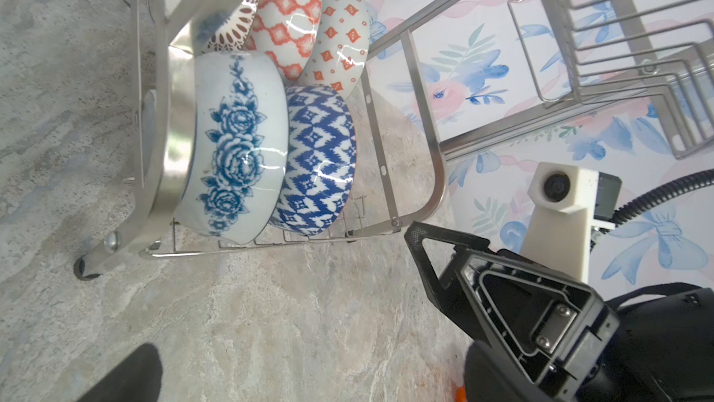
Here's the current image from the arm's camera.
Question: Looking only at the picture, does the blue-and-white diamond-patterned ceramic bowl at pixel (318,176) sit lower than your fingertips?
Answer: No.

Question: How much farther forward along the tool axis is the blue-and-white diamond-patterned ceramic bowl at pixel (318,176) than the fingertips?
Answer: Around 5.0 inches.

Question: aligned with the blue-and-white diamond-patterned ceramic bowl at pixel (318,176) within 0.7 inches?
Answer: Yes.

